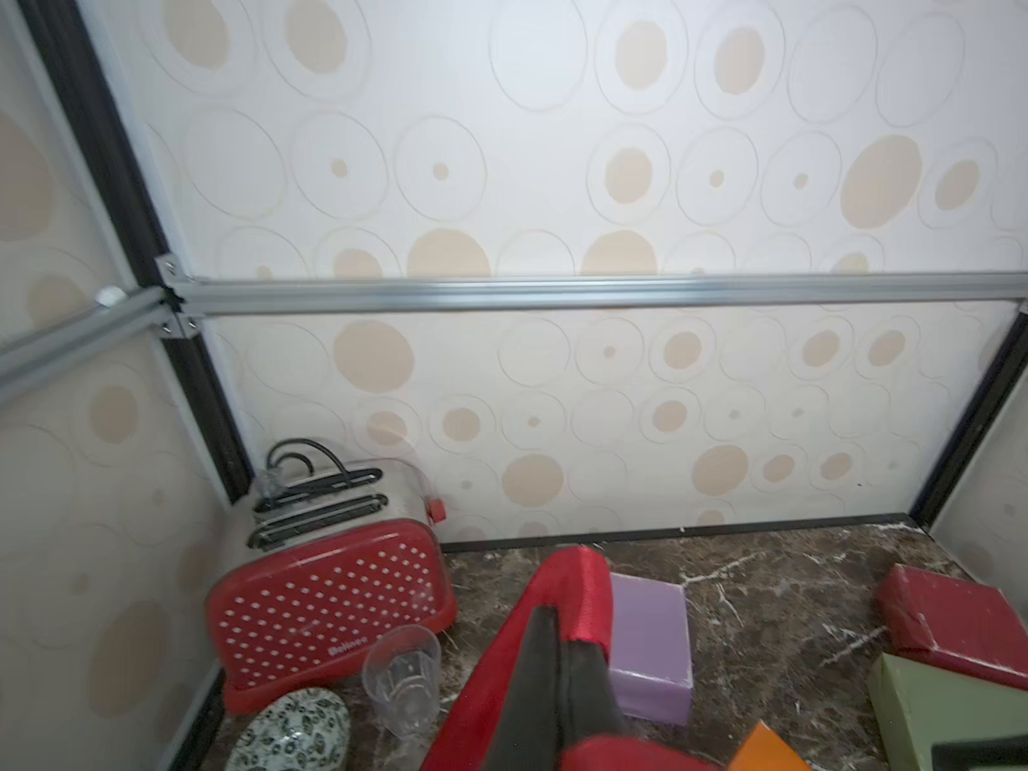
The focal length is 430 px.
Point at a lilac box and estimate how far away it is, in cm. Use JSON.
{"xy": [649, 649], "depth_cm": 51.9}
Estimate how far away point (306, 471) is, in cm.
60.7
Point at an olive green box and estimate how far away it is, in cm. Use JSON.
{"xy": [937, 705], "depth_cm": 48.9}
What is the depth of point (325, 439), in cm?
64.9
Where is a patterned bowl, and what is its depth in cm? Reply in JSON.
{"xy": [294, 737], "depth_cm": 48.1}
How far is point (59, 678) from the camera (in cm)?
39.7
